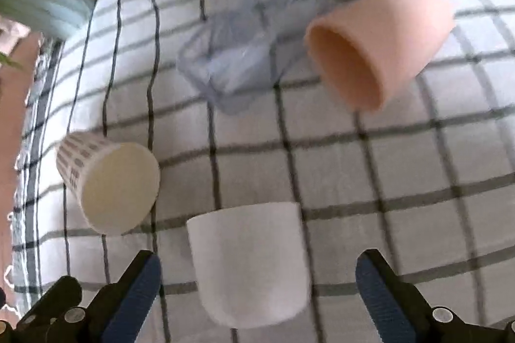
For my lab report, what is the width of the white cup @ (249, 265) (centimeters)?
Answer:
6.4
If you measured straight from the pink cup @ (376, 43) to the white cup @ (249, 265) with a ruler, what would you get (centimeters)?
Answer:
13.9
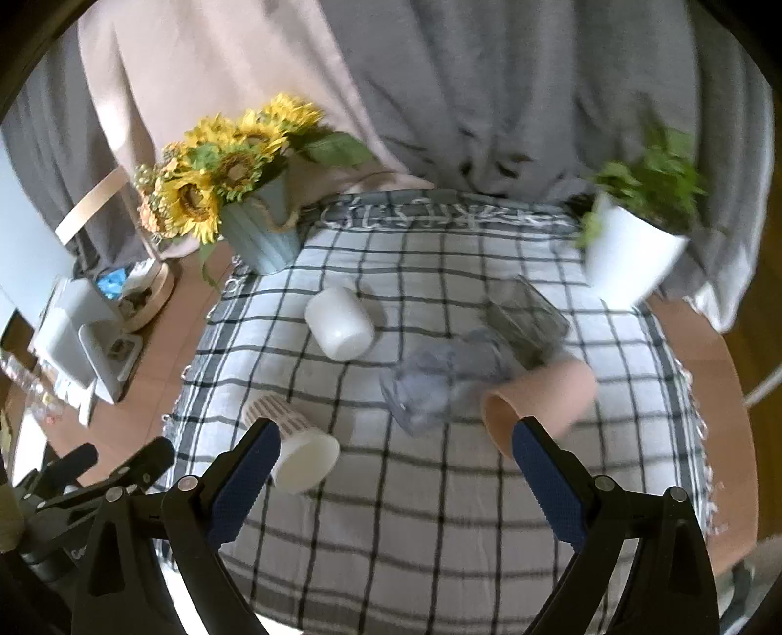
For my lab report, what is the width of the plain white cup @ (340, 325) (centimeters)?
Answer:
6.5
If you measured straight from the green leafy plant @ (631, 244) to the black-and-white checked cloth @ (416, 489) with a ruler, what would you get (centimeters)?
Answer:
36.7
